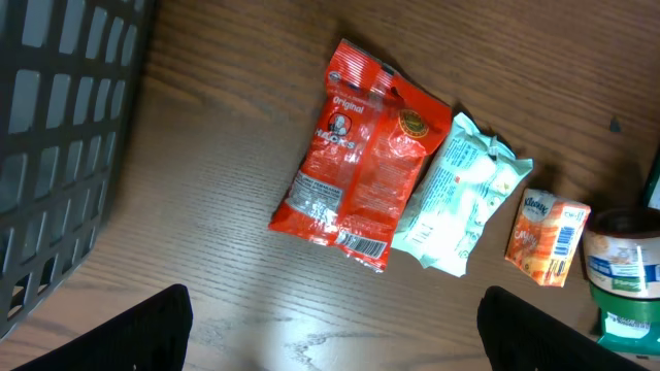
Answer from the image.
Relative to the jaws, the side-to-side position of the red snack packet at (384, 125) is 4.1 centimeters to the right.
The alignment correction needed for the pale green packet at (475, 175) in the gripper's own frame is 12.2 centimeters to the right and 4.5 centimeters down.
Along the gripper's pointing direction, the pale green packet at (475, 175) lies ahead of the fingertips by 18.8 centimeters.
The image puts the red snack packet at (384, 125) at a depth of 26.0 centimeters.
